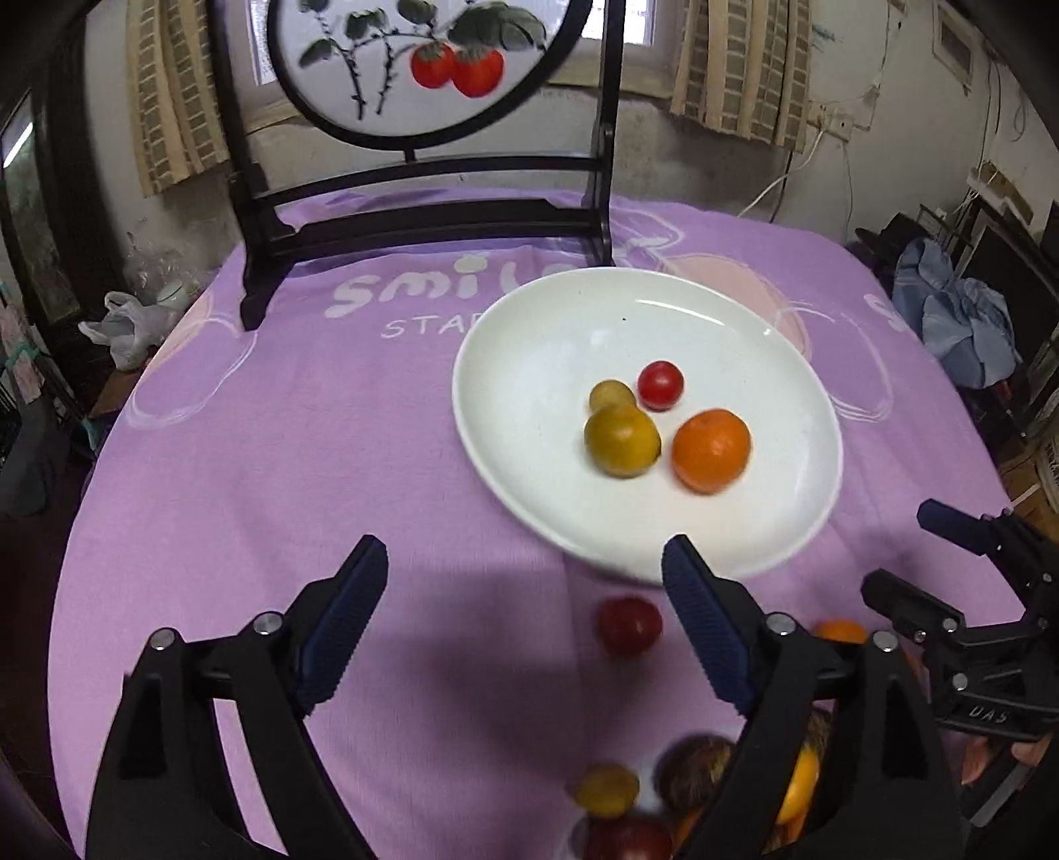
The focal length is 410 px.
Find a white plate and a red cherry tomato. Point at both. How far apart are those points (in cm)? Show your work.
White plate: at (527, 368), depth ≈ 27.1 cm
Red cherry tomato: at (660, 384), depth ≈ 23.8 cm
Offset in the image plane ≈ 8.2 cm
Depth offset = 27.1 - 23.8 = 3.3 cm
Total distance = √(offset in the image plane² + depth offset²) = √(8.2² + 3.3²) = 8.8 cm
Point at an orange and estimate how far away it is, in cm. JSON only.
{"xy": [711, 446], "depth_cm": 19.3}
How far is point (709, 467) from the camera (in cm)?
19.2
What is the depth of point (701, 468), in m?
0.195
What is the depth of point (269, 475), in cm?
22.3
